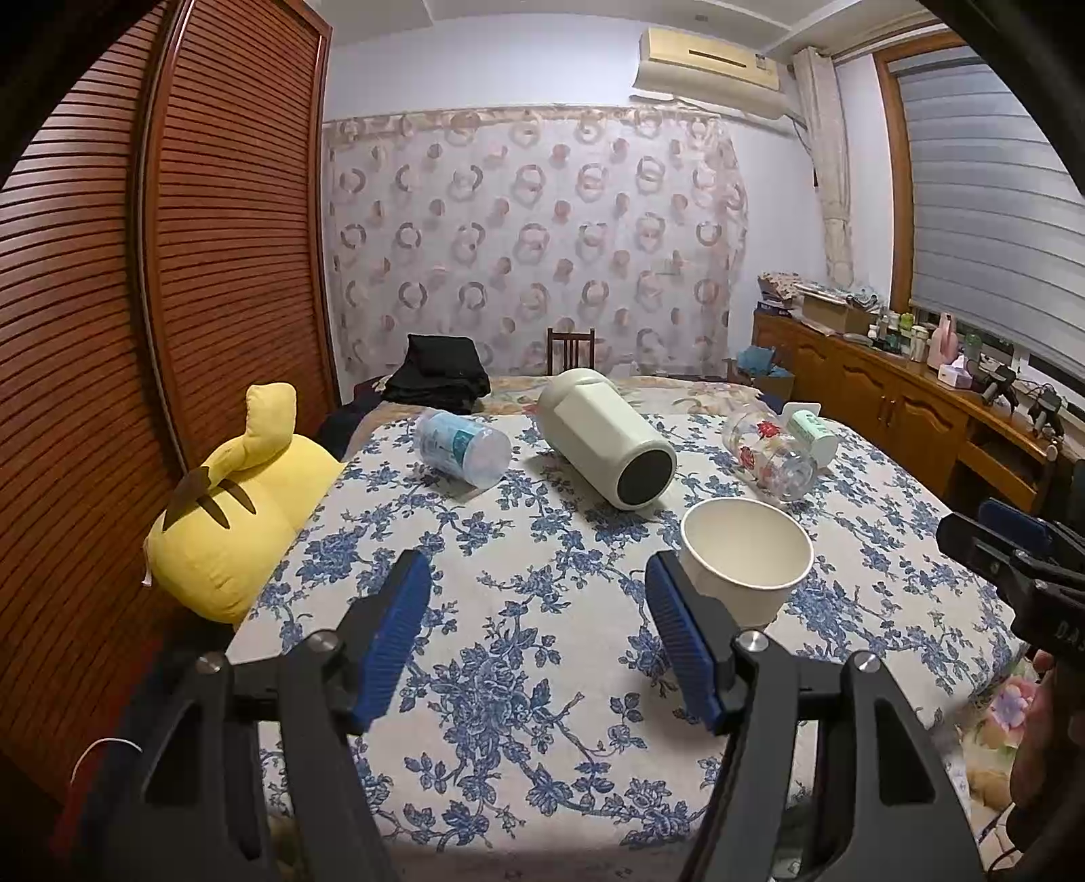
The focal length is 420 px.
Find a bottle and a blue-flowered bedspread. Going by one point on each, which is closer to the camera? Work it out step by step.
Bottle: pixel (465, 448), depth ≈ 35.3 cm
Blue-flowered bedspread: pixel (536, 745), depth ≈ 16.3 cm
Compare the depths: 16.3 < 35.3
Closer to the camera: blue-flowered bedspread
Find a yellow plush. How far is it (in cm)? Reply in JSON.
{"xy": [239, 509], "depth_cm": 48.9}
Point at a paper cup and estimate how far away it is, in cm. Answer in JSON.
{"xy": [744, 552], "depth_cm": 20.1}
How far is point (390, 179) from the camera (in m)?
1.717
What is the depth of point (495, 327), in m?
2.111
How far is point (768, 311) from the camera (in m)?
1.985
